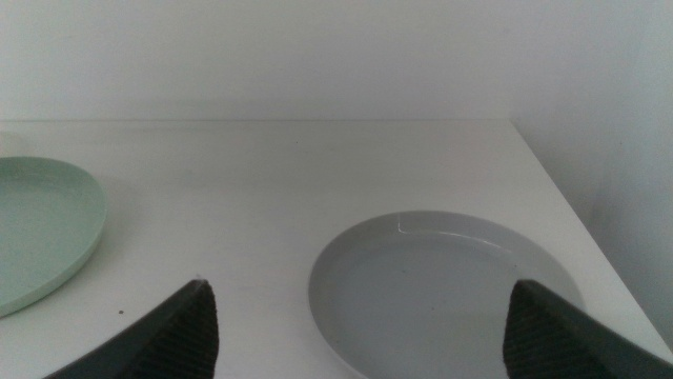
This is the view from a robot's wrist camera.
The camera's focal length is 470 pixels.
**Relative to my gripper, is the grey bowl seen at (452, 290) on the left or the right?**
right

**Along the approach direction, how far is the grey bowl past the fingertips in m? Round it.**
0.21

